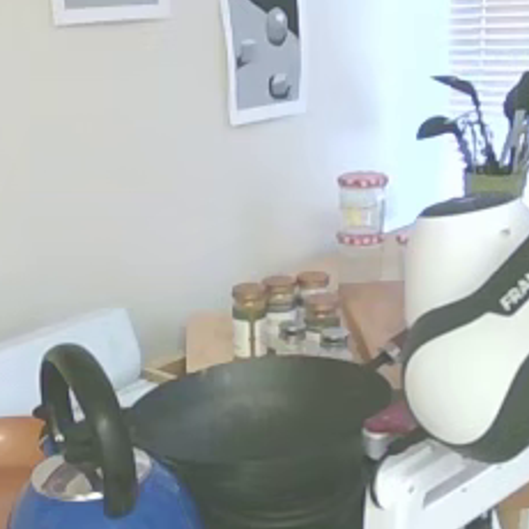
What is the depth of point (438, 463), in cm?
66.1
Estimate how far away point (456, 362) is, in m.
0.514
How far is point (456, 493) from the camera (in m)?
0.685
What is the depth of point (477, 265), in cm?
60.3
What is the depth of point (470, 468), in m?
0.692
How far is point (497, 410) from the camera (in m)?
0.506
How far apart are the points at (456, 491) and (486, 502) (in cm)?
4.5
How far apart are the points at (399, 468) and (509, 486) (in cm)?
13.3
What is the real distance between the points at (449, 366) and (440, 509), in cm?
19.6
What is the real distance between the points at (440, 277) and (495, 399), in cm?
13.8
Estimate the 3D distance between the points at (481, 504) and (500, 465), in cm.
3.4
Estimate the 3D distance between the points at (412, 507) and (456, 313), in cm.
19.2
